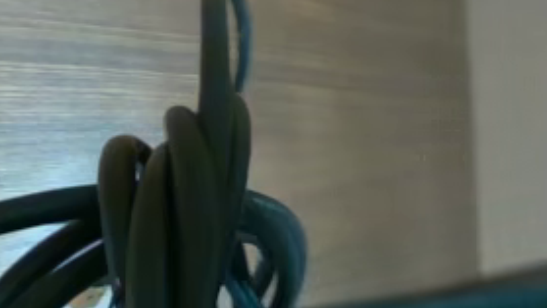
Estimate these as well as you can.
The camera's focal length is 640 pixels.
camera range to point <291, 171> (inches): 20
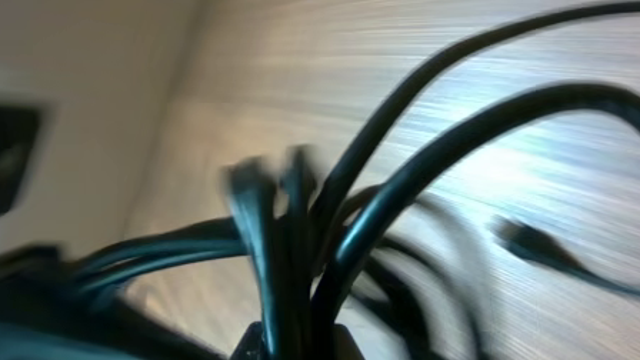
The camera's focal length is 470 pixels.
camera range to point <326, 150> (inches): 19
